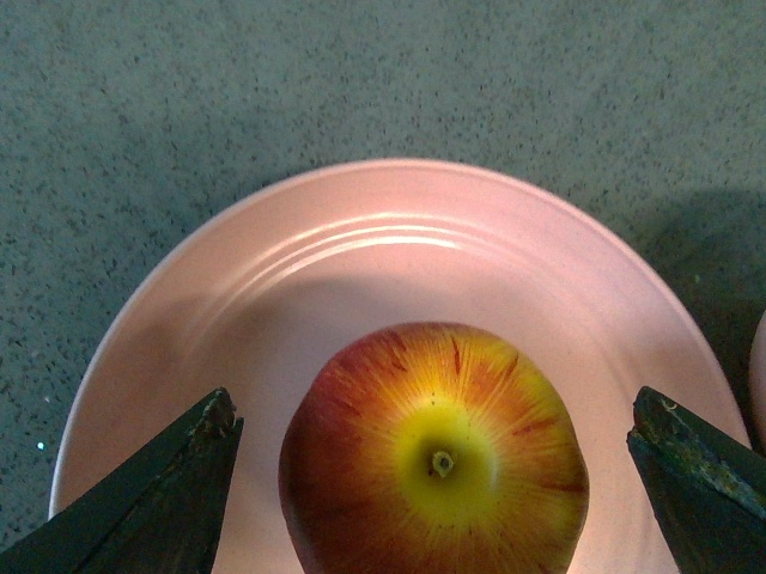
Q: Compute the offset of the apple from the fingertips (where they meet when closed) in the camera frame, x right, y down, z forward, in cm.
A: (0.1, 1.1, -0.7)
